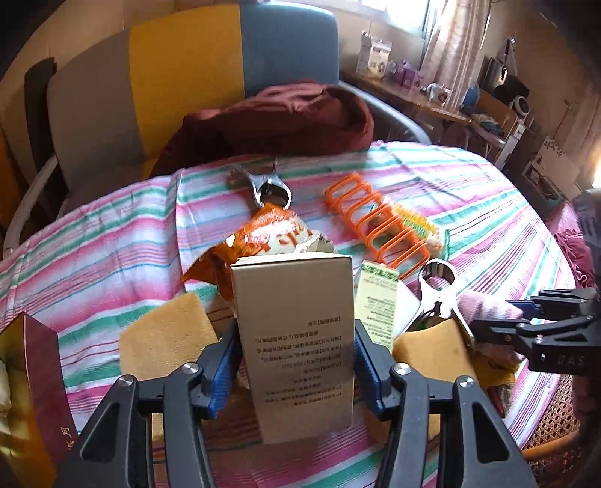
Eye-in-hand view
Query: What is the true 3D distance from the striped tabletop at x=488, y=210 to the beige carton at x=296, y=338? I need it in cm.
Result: 44.6 cm.
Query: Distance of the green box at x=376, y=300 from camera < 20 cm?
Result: Yes.
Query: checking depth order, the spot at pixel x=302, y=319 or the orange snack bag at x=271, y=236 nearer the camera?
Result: The spot at pixel x=302, y=319.
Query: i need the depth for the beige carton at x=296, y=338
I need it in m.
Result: 0.091 m.
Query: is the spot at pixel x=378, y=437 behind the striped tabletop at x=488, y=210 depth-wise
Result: No.
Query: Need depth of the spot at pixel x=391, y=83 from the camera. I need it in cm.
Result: 78.8 cm.
